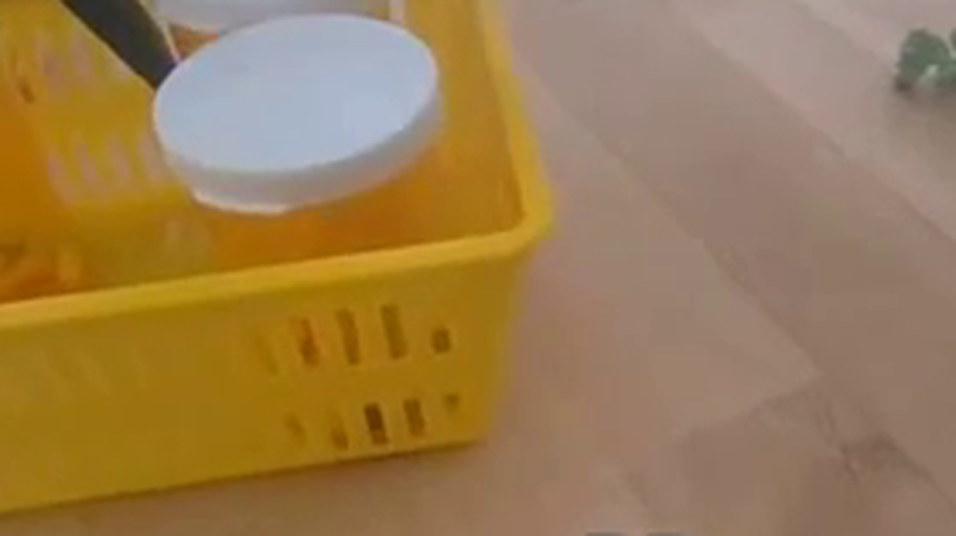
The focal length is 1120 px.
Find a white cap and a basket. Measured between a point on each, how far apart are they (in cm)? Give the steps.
White cap: pixel (302, 107), depth: about 17.6 cm
Basket: pixel (192, 377), depth: about 18.5 cm
Difference across the image: about 4.7 cm
Depth difference = 18.5 - 17.6 = 0.9 cm
Straight-line distance = sqrt(difference across the image^2 + depth difference^2) = sqrt(4.7^2 + 0.9^2) = 4.8 cm
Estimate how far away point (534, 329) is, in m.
0.237
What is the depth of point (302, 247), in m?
0.178
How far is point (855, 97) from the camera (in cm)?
28.9
